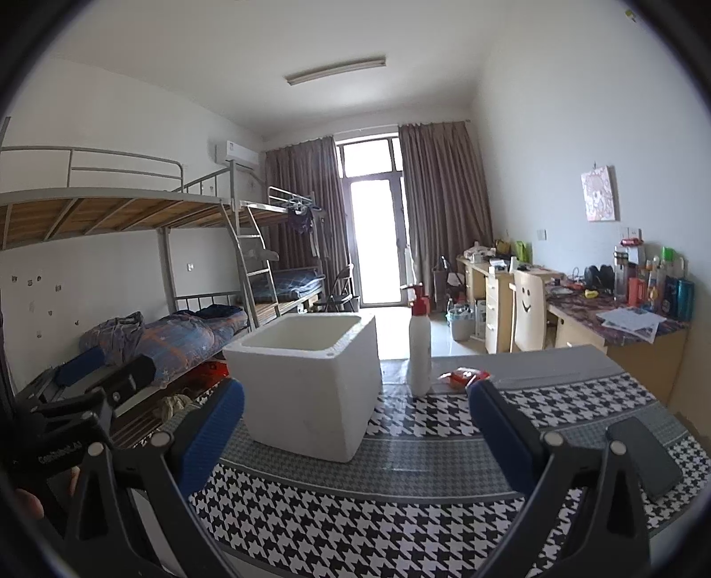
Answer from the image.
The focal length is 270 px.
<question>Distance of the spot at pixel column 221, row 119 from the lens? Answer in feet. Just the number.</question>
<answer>9.2</answer>
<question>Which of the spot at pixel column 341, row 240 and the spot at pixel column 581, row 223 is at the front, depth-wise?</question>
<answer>spot at pixel column 581, row 223</answer>
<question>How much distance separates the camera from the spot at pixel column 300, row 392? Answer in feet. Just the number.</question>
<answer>1.0</answer>
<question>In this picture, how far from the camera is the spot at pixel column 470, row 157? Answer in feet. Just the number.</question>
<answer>10.6</answer>
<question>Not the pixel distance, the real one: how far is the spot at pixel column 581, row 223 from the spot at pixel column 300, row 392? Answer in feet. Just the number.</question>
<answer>6.1</answer>
